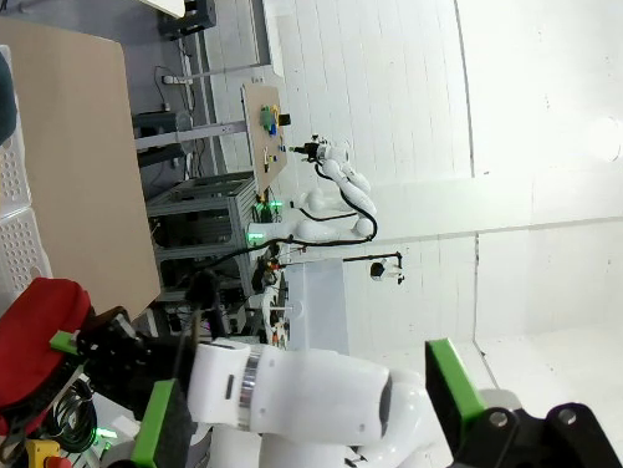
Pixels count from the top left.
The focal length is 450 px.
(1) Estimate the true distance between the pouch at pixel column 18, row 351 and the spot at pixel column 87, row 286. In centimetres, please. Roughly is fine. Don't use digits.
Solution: Thirty-seven centimetres
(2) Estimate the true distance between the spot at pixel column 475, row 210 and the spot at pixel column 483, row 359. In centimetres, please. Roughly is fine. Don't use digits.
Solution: One hundred forty-eight centimetres
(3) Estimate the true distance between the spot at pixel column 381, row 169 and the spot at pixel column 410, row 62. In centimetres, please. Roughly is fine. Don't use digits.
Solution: One hundred six centimetres
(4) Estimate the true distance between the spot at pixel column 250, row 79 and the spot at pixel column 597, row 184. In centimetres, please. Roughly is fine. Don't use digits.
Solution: Three hundred sixty-five centimetres
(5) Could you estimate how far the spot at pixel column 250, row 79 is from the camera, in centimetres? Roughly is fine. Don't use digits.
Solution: Four hundred sixteen centimetres
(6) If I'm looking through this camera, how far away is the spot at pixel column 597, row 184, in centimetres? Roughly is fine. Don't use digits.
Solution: Three hundred ninety-six centimetres
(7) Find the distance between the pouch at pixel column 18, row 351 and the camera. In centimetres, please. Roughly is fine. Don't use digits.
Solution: Thirty-seven centimetres
